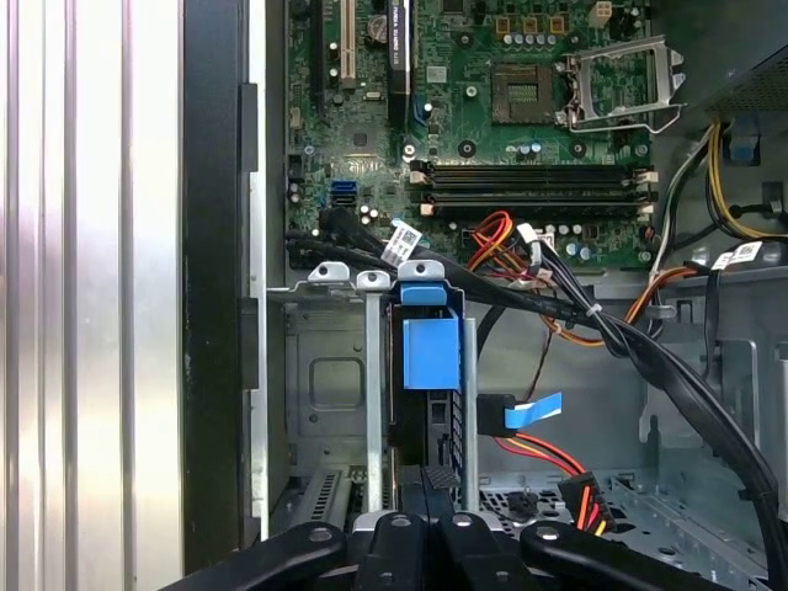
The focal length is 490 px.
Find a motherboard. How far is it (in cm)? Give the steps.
Location: (431, 120)
Opposite edges: (288, 136), (649, 136)
Apparent span = 649 − 288 = 361 px
Physical span ≈ 24.3 cm
Distance from the camera = focal length × physical span ÷ apparent span = 490 × 24.3 ÷ 361 = 33.0 cm
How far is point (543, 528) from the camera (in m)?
0.109
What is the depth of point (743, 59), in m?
0.255
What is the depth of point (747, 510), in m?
0.251
